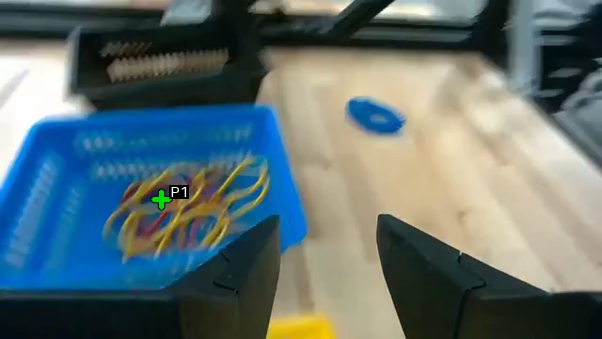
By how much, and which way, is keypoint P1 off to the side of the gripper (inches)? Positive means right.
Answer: -4.4
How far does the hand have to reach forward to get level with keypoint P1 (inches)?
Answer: 4.0
